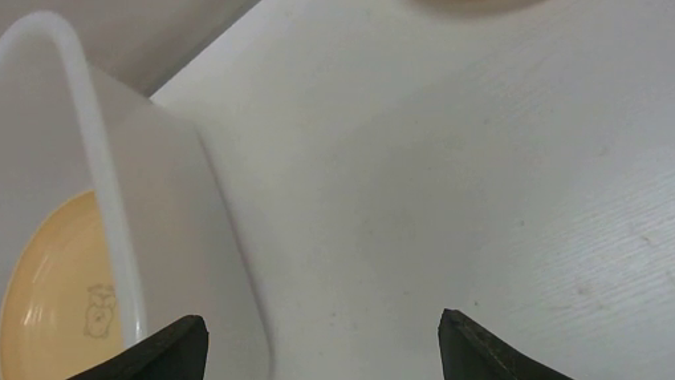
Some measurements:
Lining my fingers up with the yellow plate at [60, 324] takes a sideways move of 23 cm left.
